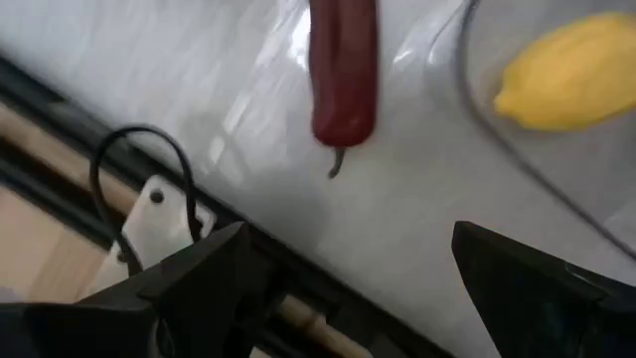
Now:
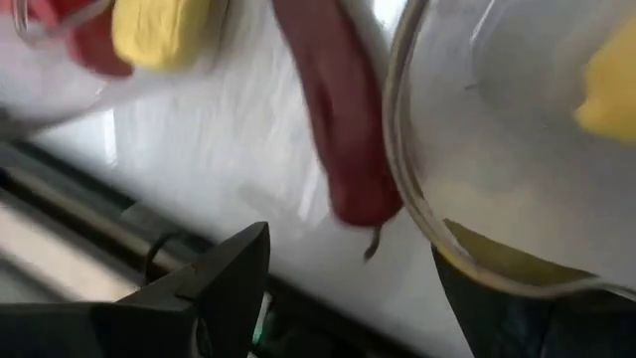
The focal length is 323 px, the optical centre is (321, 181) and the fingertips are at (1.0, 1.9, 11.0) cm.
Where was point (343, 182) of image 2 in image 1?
[331, 102]
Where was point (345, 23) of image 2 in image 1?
out of view
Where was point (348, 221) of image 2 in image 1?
[322, 139]
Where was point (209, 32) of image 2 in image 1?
out of view
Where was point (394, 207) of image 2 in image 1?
[365, 134]
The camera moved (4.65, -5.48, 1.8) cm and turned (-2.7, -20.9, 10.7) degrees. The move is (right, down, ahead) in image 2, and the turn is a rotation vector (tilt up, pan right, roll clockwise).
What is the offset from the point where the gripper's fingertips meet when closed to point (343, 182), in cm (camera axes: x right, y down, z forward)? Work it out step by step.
Match in image 1: (331, 102)
Lens distortion: small
Without the rotation = (331, 102) rotated by (2.7, 20.9, -10.7) degrees = (438, 67)
Parallax in y = 67 − 182 = -115 px
Pixels from centre = 67 − 181 = -114 px
Depth = (focal length × move down − pixels from centre × move ahead) ÷ parallax = (323 × (-5.48) − (-114) × 1.8) ÷ (-115) = (-1770.04 − (-205.2)) ÷ (-115) = -1564.84 ÷ (-115) = 13.6 cm
Right of the camera = (x − centre x) × depth ÷ focal length = (343 − 321) × 13.6 ÷ 323 = 0.9 cm
Down from the camera = (y − centre y) × depth ÷ focal length = (182 − 181) × 13.6 ÷ 323 = 0.0 cm
Offset = (right, down, depth) − fingertips = (0.9, 0.0, 13.6) − (1.0, 1.9, 11.0) = (-0.1, -1.9, 2.6) cm
Would the fingertips close on that exact spot? no
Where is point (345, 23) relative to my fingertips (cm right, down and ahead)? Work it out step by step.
Match in image 1: out of view, so can't triangulate
Estimated depth ≈ 12.0 cm
Right of the camera = (x − centre x) × depth ÷ focal length = (345 − 321) × 12.0 ÷ 323 = 0.9 cm
Down from the camera = (y − centre y) × depth ÷ focal length = (23 − 181) × 12.0 ÷ 323 = -5.9 cm
Offset = (right, down, depth) − fingertips = (0.9, -5.9, 12.0) − (1.0, 1.9, 11.0) = (-0.1, -7.8, 1.0) cm
Would the fingertips close on that exact spot? no
